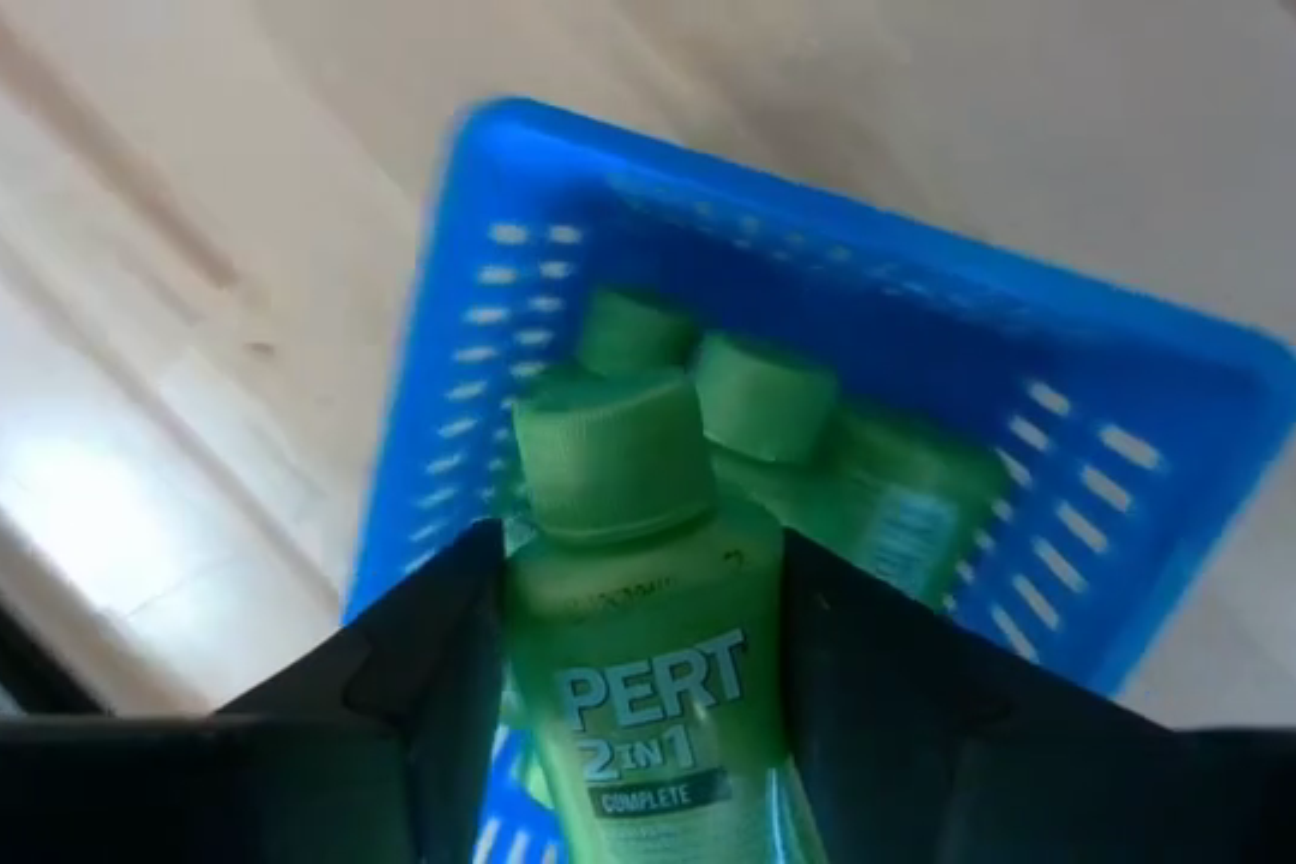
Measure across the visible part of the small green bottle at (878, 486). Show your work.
Real size ≈ 3.0 cm
Edges: (823, 459), (976, 536)
Apparent size = √((976 − 823)² + (536 − 459)²) = 171 px
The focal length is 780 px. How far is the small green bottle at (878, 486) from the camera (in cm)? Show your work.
Distance from the camera = focal length × real size ÷ apparent size = 780 × 3.0 ÷ 171 = 13.7 cm
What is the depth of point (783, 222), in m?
0.109
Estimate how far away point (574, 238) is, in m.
0.148
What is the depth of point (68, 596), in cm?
23.7
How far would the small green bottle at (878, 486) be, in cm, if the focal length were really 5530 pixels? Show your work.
Distance from the camera = focal length × real size ÷ apparent size = 5530 × 3.0 ÷ 171 = 97.0 cm
